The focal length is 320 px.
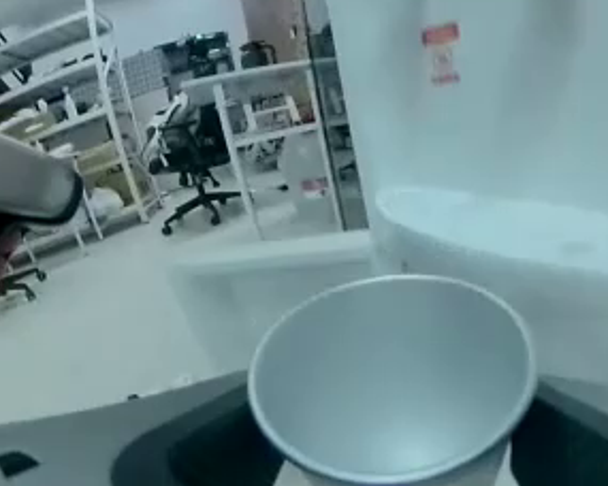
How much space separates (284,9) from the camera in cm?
287.1

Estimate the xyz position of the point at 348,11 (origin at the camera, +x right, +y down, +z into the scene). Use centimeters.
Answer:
(2.6, -18.2, 21.8)

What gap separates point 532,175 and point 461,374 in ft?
0.43

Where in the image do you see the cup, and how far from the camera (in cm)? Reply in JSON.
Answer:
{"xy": [393, 393], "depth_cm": 9.9}

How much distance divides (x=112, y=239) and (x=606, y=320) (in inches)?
114.28

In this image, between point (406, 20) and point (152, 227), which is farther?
point (152, 227)

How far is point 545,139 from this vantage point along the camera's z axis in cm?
13.8

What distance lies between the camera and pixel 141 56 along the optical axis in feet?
11.41

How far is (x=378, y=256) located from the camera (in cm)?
31.6

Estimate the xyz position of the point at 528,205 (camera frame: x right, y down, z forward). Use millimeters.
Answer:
(130, -21, 157)

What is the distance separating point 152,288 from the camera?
138.7 centimetres

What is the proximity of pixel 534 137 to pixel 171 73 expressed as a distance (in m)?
4.41

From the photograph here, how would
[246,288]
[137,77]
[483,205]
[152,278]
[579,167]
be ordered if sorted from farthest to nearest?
[137,77] → [152,278] → [246,288] → [483,205] → [579,167]

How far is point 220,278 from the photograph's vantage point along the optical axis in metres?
0.40

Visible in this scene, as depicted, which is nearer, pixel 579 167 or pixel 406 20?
pixel 579 167

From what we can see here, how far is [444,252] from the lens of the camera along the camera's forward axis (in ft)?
0.52

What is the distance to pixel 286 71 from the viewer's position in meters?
1.12

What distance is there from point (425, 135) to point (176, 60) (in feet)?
14.26
